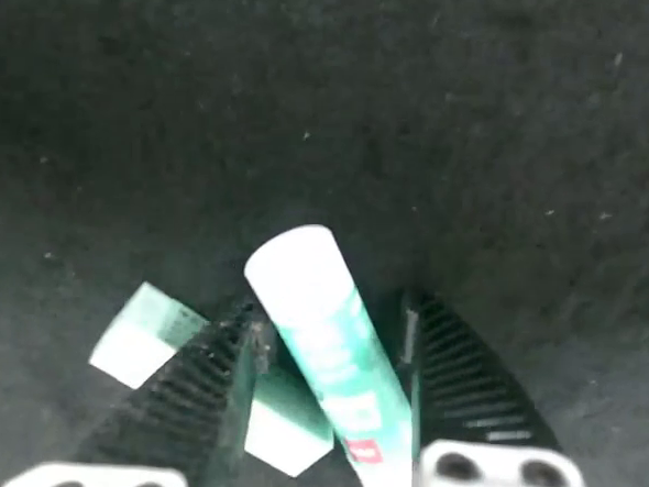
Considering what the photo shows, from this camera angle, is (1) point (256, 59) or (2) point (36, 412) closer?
(1) point (256, 59)

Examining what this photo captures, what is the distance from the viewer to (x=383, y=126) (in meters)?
0.104

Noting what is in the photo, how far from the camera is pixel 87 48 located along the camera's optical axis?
0.097m

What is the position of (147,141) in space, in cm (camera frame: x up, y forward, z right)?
(2.2, 10.5, -3.7)

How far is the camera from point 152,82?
100 millimetres

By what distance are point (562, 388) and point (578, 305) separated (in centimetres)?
2.7

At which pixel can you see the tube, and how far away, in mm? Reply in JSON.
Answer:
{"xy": [323, 339], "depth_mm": 111}

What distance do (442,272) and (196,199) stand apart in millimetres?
60

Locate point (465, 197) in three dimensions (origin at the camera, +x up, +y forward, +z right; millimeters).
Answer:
(10, 111, 31)

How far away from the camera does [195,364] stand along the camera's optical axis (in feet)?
0.333

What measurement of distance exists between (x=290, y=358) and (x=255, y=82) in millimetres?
69

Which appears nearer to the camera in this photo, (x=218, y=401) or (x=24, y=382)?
(x=218, y=401)

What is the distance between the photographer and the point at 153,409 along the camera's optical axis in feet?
0.299

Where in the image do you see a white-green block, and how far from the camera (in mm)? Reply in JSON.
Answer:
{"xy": [142, 333], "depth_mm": 112}

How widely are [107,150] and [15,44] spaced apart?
0.025 m

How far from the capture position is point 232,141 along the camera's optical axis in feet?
0.345

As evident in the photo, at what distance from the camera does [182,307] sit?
0.122m

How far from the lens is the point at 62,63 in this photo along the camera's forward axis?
98 millimetres

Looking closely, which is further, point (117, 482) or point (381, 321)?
point (381, 321)
